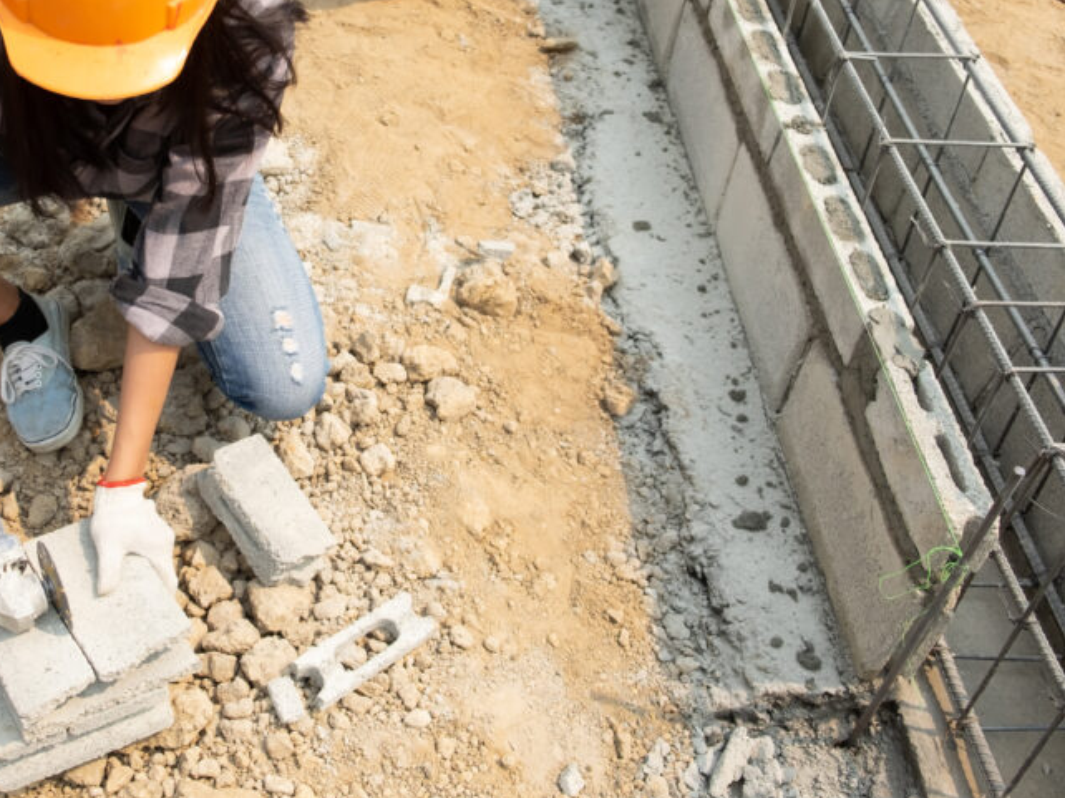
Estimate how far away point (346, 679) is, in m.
1.458
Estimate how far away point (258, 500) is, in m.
1.530
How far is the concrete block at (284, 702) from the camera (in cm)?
142.0
